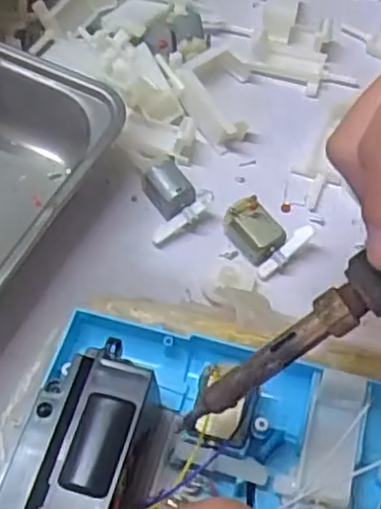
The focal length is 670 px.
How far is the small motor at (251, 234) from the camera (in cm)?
29.9
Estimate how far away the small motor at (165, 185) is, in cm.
30.7
